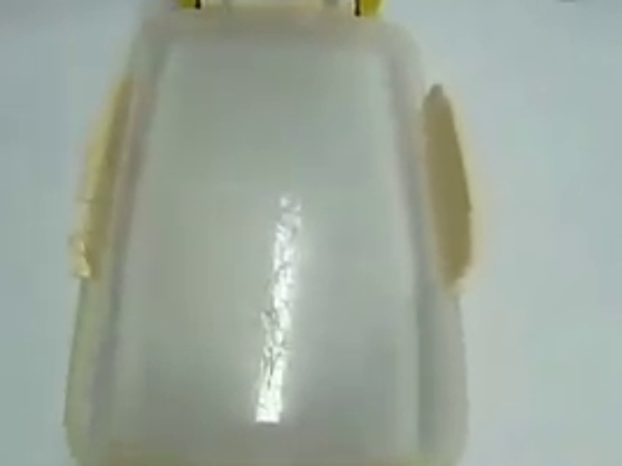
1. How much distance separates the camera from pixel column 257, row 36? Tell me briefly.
Around 7.6 inches.
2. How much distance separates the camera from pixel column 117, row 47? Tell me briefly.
Around 7.3 inches.
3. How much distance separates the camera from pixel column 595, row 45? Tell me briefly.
Around 9.0 inches.
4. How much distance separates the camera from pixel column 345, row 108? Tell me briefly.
Around 7.1 inches.
